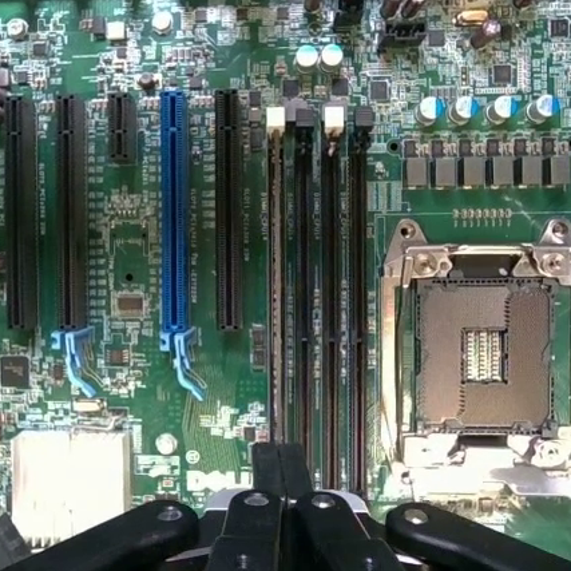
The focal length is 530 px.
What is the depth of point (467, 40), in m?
0.199
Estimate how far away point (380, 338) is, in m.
0.201
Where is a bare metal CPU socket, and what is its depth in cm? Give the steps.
Position in the image: (484, 330)
Edges: (484, 281), (484, 432)
Size in the image = 432 - 281 = 151 px
Physical size ≈ 5.7 cm
Depth = focal length * physical size / size in the image = 530 * 5.7 / 151 = 20.0 cm
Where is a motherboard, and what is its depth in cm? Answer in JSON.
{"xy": [294, 206], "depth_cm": 20.2}
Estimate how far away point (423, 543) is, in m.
0.088
